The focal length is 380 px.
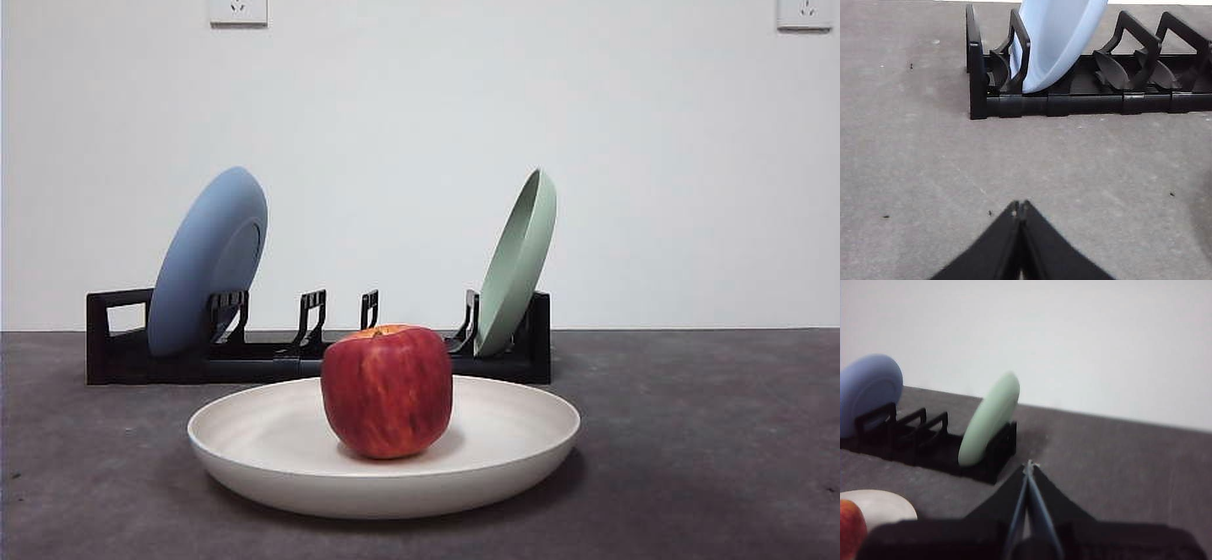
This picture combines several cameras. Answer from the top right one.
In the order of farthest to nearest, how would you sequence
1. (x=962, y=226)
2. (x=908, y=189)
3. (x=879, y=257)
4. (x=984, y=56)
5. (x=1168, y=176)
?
1. (x=984, y=56)
2. (x=1168, y=176)
3. (x=908, y=189)
4. (x=962, y=226)
5. (x=879, y=257)

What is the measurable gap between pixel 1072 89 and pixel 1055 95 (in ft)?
0.197

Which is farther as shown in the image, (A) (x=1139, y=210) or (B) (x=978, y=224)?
(A) (x=1139, y=210)

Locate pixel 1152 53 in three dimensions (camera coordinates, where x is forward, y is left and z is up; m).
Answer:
(0.391, -0.128, 0.088)

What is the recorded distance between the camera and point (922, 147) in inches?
13.29

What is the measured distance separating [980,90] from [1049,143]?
0.084 metres

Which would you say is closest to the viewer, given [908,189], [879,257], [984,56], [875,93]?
[879,257]

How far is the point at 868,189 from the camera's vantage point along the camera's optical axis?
291mm

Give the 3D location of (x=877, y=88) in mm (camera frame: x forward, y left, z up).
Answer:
(414, 161, 56)

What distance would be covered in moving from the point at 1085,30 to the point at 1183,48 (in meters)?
0.336

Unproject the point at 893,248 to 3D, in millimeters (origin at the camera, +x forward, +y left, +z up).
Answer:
(250, 86, -70)

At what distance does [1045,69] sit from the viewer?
0.380m

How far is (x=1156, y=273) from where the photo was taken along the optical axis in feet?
0.824

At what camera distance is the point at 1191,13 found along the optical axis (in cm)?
73.6

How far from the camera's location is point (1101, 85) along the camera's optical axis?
447 millimetres

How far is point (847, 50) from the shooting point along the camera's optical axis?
1.594 feet

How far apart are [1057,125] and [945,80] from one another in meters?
0.148

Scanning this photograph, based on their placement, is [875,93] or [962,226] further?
[875,93]

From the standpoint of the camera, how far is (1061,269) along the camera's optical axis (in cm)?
8.5

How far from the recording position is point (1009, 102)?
1.245 feet

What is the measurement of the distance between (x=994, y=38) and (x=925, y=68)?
0.469 feet

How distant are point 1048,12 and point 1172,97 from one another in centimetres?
16.6

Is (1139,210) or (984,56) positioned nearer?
(1139,210)
